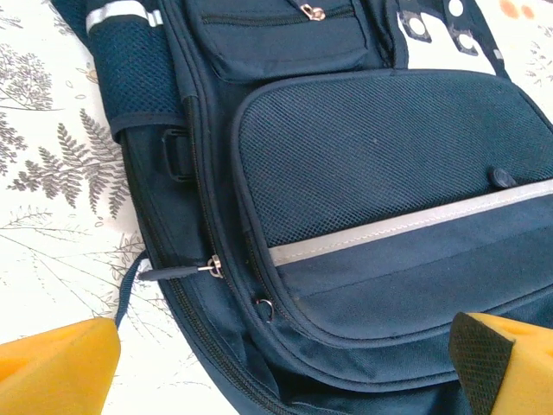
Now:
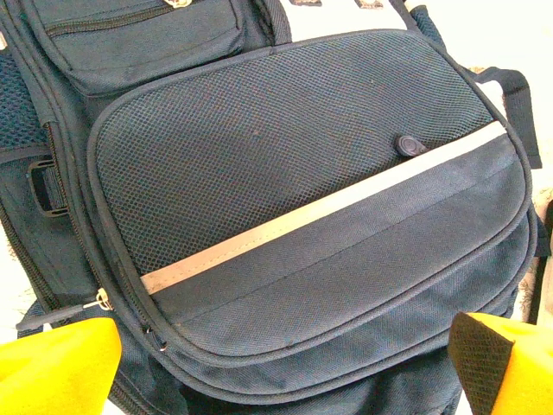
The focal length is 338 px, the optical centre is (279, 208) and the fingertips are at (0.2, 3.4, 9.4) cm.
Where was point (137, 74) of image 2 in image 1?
[276, 70]
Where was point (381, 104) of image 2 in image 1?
[478, 137]
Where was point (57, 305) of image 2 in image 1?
[169, 264]
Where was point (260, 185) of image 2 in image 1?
[374, 187]
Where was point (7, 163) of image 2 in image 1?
[146, 126]
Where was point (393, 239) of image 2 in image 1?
[485, 258]
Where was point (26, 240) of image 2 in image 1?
[146, 197]
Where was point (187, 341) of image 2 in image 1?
[303, 315]
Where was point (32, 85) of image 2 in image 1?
[180, 61]
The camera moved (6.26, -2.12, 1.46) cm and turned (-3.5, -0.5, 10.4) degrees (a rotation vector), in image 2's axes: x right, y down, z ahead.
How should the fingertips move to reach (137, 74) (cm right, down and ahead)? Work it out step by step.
Same point in image 1: (276, 70)
Lens distortion: small
Without the rotation = (276, 70) rotated by (3.5, 0.5, -10.4) degrees = (251, 48)
Parallax in x = 251 − 137 = 114 px
Pixels from centre = 251 − 279 = -28 px
Depth = (focal length × move right − pixels from centre × move ahead) ÷ parallax = (338 × 6.26 − (-28) × 1.46) ÷ 114 = (2115.88 − (-40.88)) ÷ 114 = 2156.76 ÷ 114 = 18.9 cm
Right of the camera = (x − centre x) × depth ÷ focal length = (137 − 279) × 18.9 ÷ 338 = -7.9 cm
Down from the camera = (y − centre y) × depth ÷ focal length = (74 − 208) × 18.9 ÷ 338 = -7.5 cm
Offset = (right, down, depth) − fingertips = (-7.9, -7.5, 18.9) − (0.2, 3.4, 9.4) = (-8.1, -10.9, 9.5) cm
Would the fingertips close on that exact spot? no
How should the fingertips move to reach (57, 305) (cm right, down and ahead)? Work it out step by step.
Same point in image 1: (169, 264)
Lens distortion: small
Without the rotation = (169, 264) rotated by (3.5, 0.5, -10.4) degrees = (183, 261)
Parallax in x = 183 − 57 = 126 px
Pixels from centre = 183 − 279 = -96 px
Depth = (focal length × move right − pixels from centre × move ahead) ÷ parallax = (338 × 6.26 − (-96) × 1.46) ÷ 126 = (2115.88 − (-140.16)) ÷ 126 = 2256.04 ÷ 126 = 17.9 cm
Right of the camera ≈ -11.9 cm
Down from the camera ≈ 5.2 cm
Offset = (right, down, depth) − fingertips = (-11.9, 5.2, 17.9) − (0.2, 3.4, 9.4) = (-12.1, 1.8, 8.5) cm
Would the fingertips close on that exact spot? no
